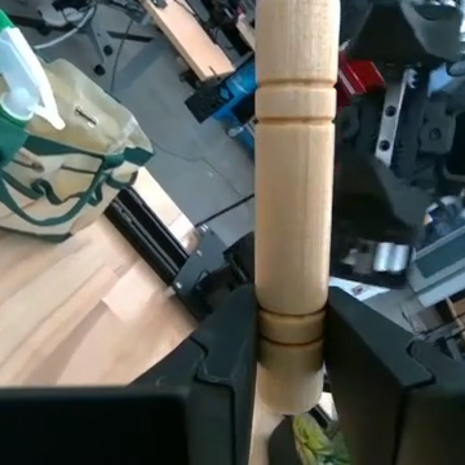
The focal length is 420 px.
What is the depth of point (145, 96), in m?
3.17
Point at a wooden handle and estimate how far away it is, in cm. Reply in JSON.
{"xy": [296, 23], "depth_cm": 8.2}
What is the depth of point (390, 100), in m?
0.24
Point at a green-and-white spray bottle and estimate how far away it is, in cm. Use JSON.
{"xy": [7, 56], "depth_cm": 32.3}
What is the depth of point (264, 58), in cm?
8.6
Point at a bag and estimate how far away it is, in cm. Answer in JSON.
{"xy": [32, 178], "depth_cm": 35.1}
